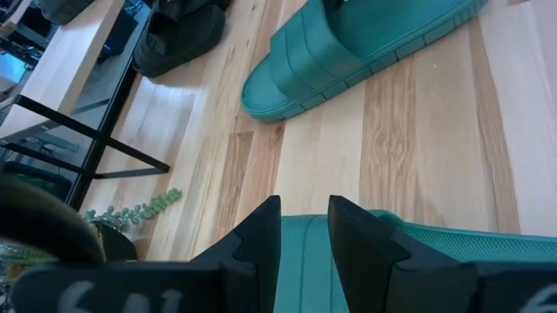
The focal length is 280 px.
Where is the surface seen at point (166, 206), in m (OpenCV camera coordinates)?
(-0.150, 0.062, 0.370)

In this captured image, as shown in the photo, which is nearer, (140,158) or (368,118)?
(368,118)

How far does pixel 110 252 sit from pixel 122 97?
36.1 centimetres

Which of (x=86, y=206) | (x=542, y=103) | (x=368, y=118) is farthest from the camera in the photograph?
(x=86, y=206)

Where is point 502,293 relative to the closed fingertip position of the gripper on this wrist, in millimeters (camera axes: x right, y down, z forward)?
(18, -2, -74)

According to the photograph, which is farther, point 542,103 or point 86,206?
point 86,206

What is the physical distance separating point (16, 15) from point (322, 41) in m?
3.818

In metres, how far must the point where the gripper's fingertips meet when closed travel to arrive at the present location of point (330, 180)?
0.158

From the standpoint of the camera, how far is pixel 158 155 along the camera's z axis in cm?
42.9

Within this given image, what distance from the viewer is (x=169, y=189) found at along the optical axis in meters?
0.383

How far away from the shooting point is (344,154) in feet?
0.874

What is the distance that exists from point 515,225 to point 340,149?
141mm

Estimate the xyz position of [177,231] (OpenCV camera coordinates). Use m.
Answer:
(-0.126, 0.088, 0.342)

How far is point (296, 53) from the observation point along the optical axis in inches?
10.50

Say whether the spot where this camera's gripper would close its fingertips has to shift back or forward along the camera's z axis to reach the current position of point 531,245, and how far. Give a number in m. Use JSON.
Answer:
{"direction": "forward", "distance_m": 0.040}

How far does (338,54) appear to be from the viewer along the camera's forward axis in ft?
0.818

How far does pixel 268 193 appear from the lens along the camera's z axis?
294 millimetres

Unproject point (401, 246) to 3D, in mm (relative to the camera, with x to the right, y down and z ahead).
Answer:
(28, 20, 66)

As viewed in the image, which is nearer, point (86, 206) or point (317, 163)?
point (317, 163)

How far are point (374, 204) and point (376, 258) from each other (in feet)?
0.582

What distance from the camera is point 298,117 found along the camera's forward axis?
12.34 inches

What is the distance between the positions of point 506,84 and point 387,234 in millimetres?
220

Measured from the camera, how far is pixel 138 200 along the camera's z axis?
1.341 ft

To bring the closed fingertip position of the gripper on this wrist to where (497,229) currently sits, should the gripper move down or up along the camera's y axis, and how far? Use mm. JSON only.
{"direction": "down", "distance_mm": 27}

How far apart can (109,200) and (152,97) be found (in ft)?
0.637

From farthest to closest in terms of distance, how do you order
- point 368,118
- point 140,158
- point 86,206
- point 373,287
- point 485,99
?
point 86,206
point 140,158
point 368,118
point 485,99
point 373,287

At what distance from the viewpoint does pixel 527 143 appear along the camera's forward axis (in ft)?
0.639
